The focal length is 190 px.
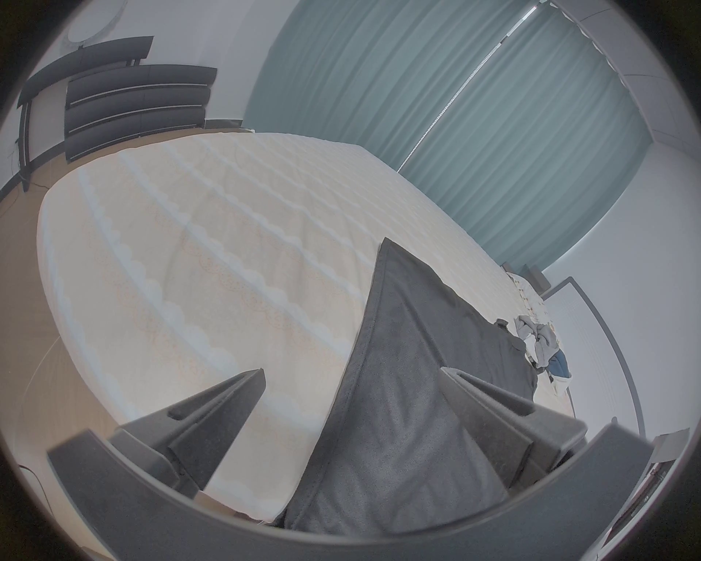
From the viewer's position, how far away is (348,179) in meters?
0.508

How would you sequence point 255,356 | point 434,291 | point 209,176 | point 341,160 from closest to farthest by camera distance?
point 255,356 → point 209,176 → point 434,291 → point 341,160

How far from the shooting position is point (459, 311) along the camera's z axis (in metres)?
0.350

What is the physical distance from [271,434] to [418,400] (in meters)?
0.155

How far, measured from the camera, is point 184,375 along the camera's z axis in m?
0.097

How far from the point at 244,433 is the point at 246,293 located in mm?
115

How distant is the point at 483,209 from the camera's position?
1320 millimetres

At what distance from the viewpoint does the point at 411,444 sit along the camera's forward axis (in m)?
0.147

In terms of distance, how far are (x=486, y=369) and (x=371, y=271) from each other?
28.6 centimetres

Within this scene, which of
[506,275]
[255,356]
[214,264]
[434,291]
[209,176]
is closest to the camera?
[255,356]

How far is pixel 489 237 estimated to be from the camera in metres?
1.437

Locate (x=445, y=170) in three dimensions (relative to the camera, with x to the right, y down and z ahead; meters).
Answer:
(0.753, -0.861, 1.249)

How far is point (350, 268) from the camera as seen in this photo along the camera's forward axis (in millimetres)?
266

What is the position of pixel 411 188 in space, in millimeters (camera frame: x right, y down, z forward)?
(364, -536, 1011)

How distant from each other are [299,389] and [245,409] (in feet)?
0.232

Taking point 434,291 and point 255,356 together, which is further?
point 434,291

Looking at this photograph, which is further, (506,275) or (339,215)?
(506,275)

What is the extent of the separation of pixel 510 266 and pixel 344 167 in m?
1.880

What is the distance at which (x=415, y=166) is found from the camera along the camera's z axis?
51.42 inches

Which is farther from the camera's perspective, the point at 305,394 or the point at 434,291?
the point at 434,291

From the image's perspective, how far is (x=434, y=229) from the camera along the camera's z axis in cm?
67.1

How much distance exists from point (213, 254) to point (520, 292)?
1.689 metres

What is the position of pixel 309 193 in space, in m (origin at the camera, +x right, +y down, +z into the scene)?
(-0.075, -0.164, 0.335)
